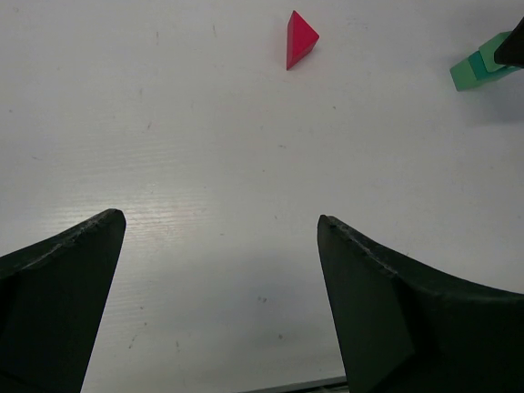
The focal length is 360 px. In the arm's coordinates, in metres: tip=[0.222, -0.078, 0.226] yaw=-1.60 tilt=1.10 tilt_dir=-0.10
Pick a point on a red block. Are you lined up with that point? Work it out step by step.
Red block: at (302, 36)
Spot straight below the gripper: (200, 242)
Gap right in the picture: about 0.102 m
Gap up in the picture: about 0.216 m
Picture right, in the arm's axes = (cos(yaw), sin(yaw)) = (cos(-1.60), sin(-1.60)) = (-0.029, -1.000)
Picture up, in the arm's axes = (-sin(yaw), cos(yaw)) = (1.000, -0.029)
Move = gap right * picture right + gap up * picture up = 0.102 * (-0.029, -1.000) + 0.216 * (1.000, -0.029) = (0.213, -0.108) m
Goal = tip + move = (0.222, -0.078) + (0.213, -0.108) = (0.435, -0.186) m
Distance to move = sqrt(0.213^2 + (-0.108)^2) = 0.239 m
Lined up (within 0.02 m)? 0.239 >= 0.02, so no
